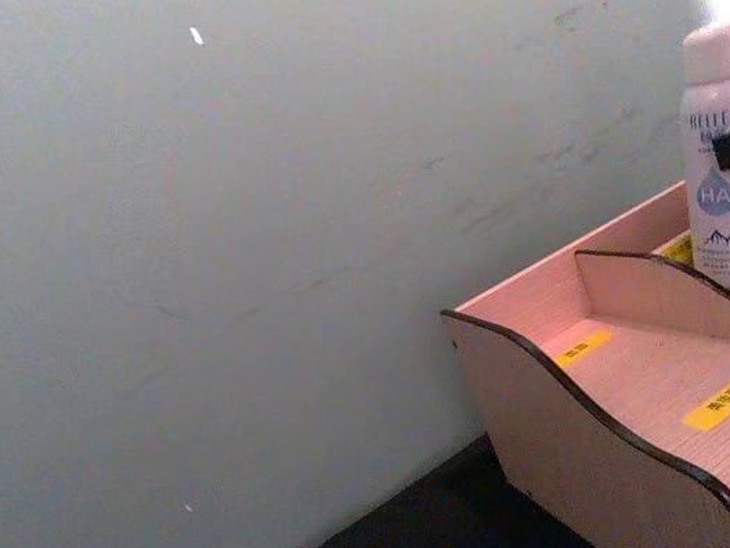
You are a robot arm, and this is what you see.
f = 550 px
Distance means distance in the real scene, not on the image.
[request] dist point (x=550, y=136) to point (x=582, y=7)?
[reply] 10.2 centimeters.
[request] Which is closer: point (x=672, y=35), point (x=185, y=169)?
[reply] Point (x=185, y=169).
[request] Which one is more in the foreground, point (x=546, y=242) or point (x=263, y=396)?
[reply] Point (x=263, y=396).
[request] Point (x=550, y=136) — depth?
[reply] 43.1 centimeters.
[request] Measure how far point (x=546, y=242) and point (x=509, y=179) are from each other.
[reply] 6.6 centimeters.
[request] Tell me the distance from the viewpoint to point (x=509, y=179).
[reply] 42.5 centimeters.
